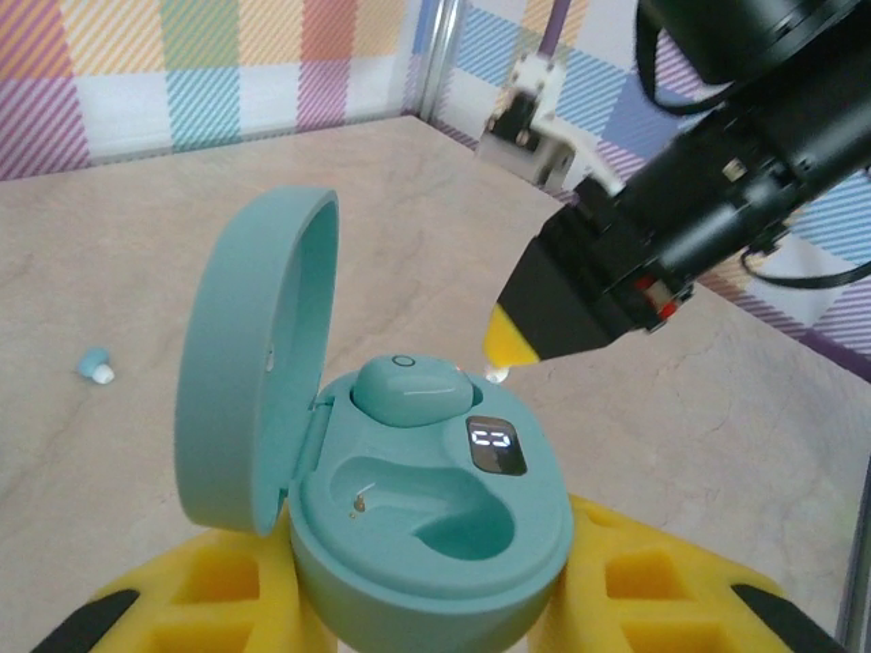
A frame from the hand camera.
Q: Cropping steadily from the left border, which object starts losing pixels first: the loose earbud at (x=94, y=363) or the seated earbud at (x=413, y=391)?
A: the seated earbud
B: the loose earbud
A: B: the loose earbud
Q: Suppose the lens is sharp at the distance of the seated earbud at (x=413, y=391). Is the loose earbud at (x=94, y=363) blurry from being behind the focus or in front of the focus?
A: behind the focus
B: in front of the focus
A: A: behind the focus
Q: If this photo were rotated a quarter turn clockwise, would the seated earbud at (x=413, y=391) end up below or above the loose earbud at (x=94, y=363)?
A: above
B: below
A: B: below
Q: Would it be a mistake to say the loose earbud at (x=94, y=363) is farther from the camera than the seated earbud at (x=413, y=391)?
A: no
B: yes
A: A: no
